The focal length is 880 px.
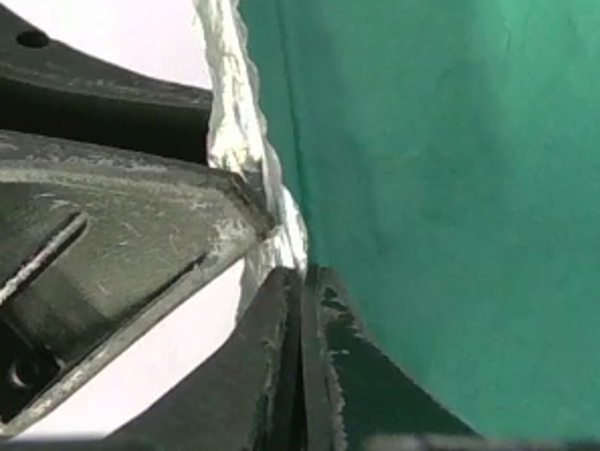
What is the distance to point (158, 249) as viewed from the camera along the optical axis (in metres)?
0.154

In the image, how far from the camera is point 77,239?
0.528 ft

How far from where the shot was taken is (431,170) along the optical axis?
0.482 ft

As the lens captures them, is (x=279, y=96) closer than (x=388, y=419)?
No

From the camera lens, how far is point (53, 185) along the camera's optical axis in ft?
0.516

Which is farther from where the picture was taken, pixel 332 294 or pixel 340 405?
pixel 332 294

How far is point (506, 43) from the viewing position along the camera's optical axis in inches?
5.81

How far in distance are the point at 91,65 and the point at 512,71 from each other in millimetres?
93

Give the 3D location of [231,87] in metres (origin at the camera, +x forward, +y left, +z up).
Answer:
(0.141, 0.011, 0.022)

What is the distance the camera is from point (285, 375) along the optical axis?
0.098 meters

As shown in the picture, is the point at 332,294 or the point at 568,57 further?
the point at 568,57

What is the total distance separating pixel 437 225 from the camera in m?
0.147

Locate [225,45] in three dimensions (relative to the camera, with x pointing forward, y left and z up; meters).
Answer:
(0.138, 0.012, 0.029)

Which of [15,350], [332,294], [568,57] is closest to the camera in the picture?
[332,294]

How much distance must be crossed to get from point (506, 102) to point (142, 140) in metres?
0.075

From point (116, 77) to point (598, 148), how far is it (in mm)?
100

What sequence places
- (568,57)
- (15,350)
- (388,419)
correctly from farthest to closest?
(15,350) > (568,57) > (388,419)

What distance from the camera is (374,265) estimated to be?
0.145 meters

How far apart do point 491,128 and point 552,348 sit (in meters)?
0.038

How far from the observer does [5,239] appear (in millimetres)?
170

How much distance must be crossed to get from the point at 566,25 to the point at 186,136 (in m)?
0.075

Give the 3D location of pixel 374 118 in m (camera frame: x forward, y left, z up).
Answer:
(0.146, -0.013, 0.018)

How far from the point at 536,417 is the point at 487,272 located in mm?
24
